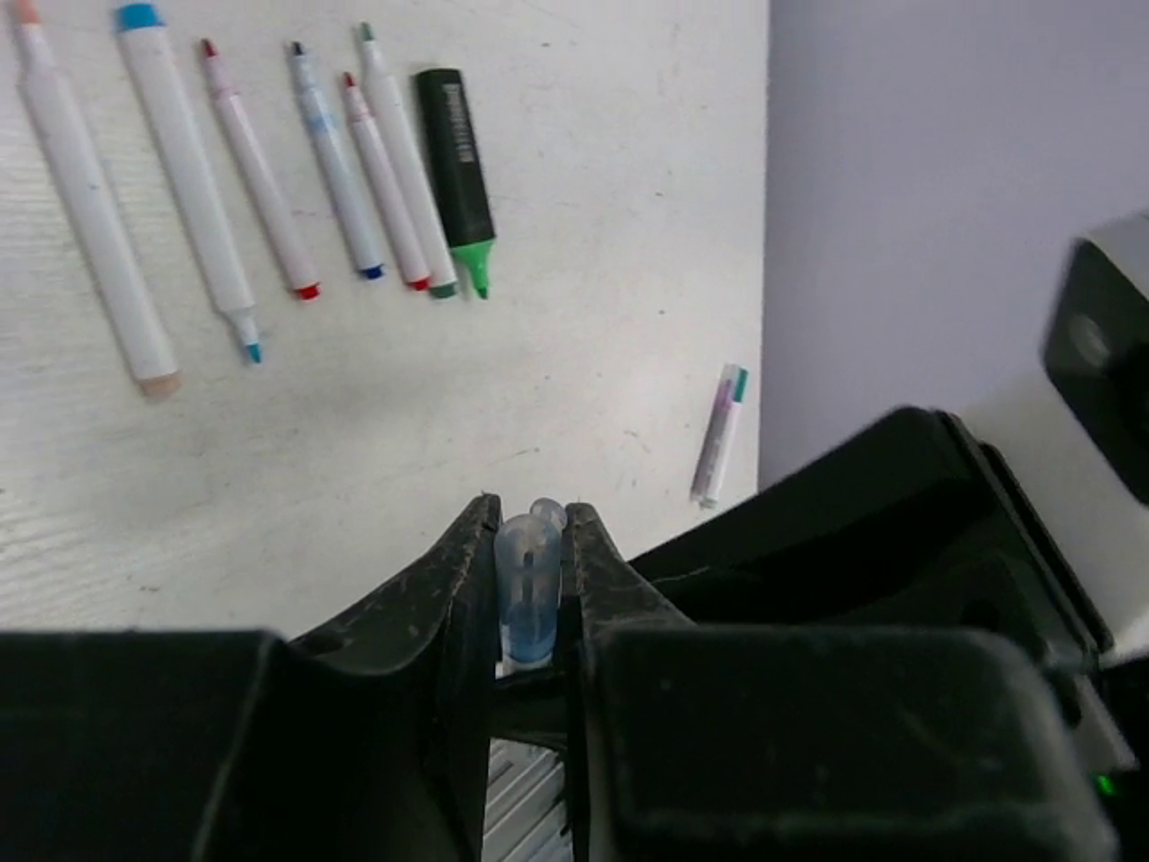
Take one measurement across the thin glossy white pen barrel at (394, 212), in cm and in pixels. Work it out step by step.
True size ≈ 8.7 cm
Edge pixels: (347, 75), (421, 289)
Size in the image = √((421 − 347)² + (289 − 75)²) = 226 px
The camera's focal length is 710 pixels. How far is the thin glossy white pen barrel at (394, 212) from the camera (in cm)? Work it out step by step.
Distance from the camera = focal length × true size / size in the image = 710 × 8.7 / 226 = 27.3 cm
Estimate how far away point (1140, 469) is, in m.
0.131
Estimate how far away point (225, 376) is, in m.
0.249
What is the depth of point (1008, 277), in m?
0.581
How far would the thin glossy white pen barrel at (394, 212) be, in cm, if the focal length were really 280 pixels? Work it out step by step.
Distance from the camera = focal length × true size / size in the image = 280 × 8.7 / 226 = 10.8 cm
